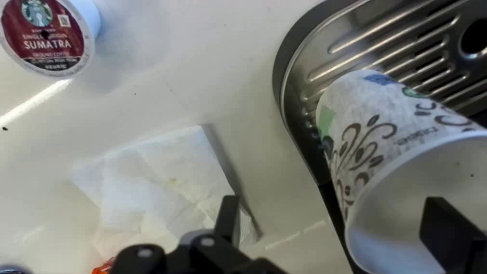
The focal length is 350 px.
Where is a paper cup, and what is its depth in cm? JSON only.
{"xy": [408, 152], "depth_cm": 14.4}
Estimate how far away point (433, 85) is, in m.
0.253
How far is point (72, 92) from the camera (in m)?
0.258
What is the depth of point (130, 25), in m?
0.237
